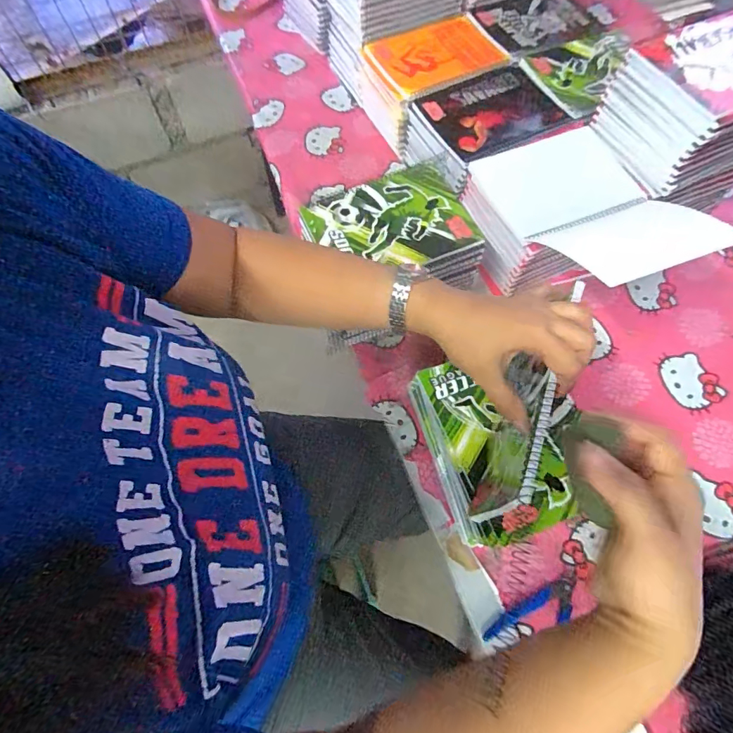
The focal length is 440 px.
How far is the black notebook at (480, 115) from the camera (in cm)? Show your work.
Opposite edges: (408, 132), (536, 84)
Physical span: about 20.9 cm
Span in pixels = sqrt((536 - 408)^2 + (132 - 84)^2) = 137 px
Depth = focal length * physical span / span in pixels = 440 * 20.9 / 137 = 67.1 cm
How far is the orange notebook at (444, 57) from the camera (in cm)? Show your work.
Opposite edges: (364, 69), (481, 28)
Physical span: about 20.8 cm
Span in pixels = sqrt((481 - 364)^2 + (69 - 28)^2) = 124 px
Depth = focal length * physical span / span in pixels = 440 * 20.8 / 124 = 73.8 cm
